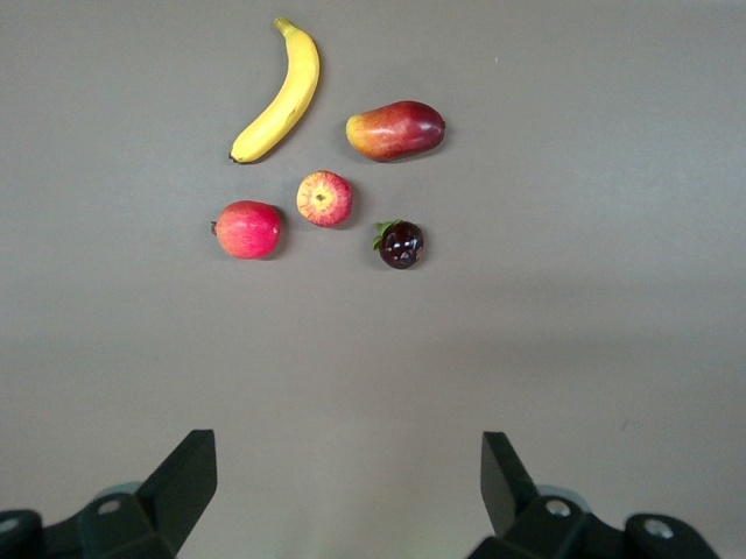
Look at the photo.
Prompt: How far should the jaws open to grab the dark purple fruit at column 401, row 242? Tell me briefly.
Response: 0.056 m

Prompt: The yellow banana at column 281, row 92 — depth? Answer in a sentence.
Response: It's 0.565 m away.

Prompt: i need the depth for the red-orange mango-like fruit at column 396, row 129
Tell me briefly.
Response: Roughly 0.541 m.

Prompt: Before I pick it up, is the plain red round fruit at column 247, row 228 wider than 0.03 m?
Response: yes

